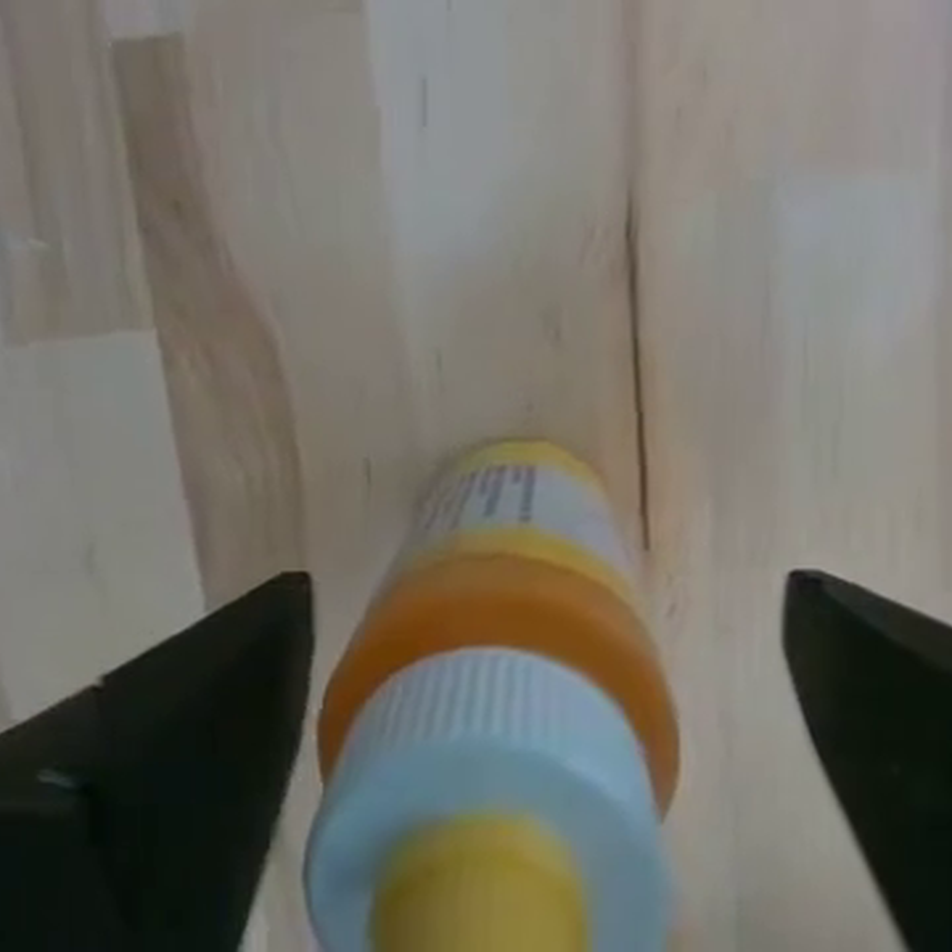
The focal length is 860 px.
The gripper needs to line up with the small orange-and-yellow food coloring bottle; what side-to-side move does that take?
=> Left by 1.0 cm.
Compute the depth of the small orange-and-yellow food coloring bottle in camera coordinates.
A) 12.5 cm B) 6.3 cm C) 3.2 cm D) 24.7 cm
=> B
